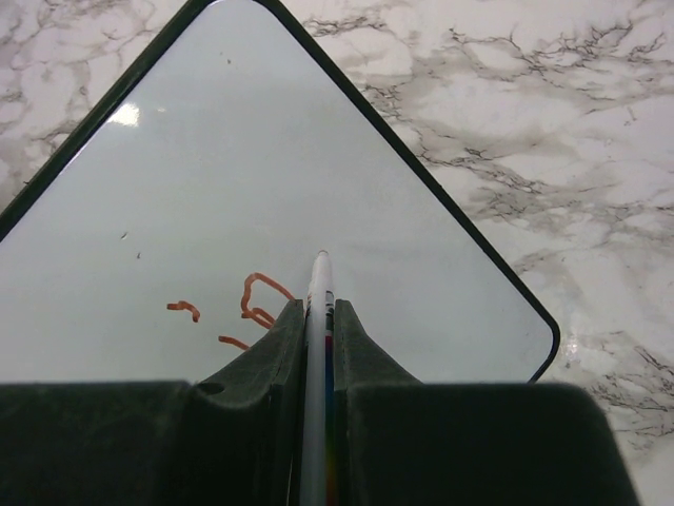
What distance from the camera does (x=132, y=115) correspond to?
164 millimetres

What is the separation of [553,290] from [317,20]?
336mm

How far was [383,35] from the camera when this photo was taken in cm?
39.2

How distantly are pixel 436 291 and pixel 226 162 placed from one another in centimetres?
13.7

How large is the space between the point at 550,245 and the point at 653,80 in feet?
0.528

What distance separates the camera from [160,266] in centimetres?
18.4

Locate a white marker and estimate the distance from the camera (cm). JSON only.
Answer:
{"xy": [319, 279], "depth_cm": 16.2}

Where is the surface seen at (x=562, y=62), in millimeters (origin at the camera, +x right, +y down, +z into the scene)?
(191, -165, 350)

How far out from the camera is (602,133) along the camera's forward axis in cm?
33.2

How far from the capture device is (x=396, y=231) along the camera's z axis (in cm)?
22.2

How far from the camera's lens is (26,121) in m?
0.466

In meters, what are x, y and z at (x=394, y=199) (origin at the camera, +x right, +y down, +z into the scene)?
(0.028, -0.029, 0.217)

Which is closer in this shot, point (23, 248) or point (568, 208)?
point (23, 248)

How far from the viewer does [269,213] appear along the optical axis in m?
0.195

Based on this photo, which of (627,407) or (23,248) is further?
(627,407)

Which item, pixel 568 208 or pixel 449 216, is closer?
pixel 449 216

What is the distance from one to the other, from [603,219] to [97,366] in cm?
35.0

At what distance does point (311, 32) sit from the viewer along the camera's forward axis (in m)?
0.411
